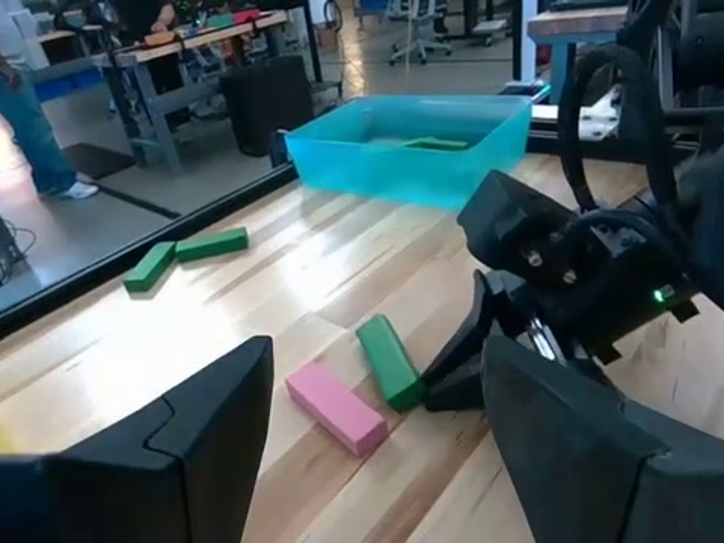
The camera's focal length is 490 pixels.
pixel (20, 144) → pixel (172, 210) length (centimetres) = 122
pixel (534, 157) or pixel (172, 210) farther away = pixel (172, 210)
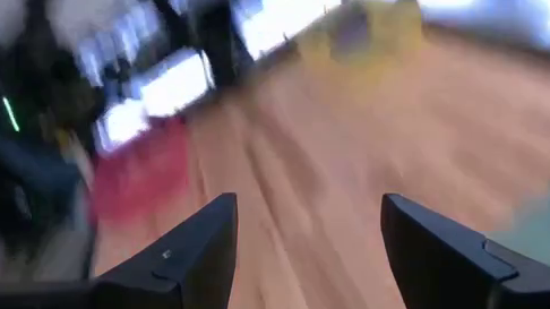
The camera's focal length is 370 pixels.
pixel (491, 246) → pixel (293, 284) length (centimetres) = 38
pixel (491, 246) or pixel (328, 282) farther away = pixel (328, 282)
